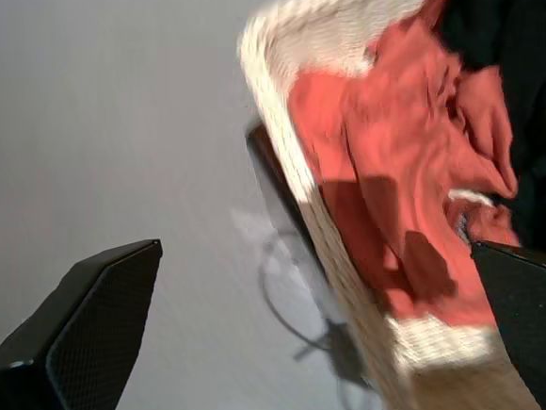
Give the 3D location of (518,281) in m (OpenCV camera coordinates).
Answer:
(0.056, 0.017, 0.083)

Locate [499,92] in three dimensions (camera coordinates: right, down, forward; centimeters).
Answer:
(15.7, -7.8, 25.4)

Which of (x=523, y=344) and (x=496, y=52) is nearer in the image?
(x=523, y=344)

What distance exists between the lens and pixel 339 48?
0.279 meters

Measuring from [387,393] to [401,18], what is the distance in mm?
257

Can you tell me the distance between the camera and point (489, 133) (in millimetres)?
253

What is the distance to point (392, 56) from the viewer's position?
0.276 m

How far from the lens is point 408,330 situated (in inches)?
10.30

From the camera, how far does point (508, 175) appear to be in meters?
0.249

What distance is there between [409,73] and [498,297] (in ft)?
0.699

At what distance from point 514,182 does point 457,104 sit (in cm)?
6.7

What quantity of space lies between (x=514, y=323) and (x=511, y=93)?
0.728 ft

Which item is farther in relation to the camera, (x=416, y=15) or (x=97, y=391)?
(x=416, y=15)

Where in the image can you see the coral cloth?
(401, 184)

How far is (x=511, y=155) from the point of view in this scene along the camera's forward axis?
0.823 ft

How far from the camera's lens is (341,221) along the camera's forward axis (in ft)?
0.798

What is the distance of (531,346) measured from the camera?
79 millimetres
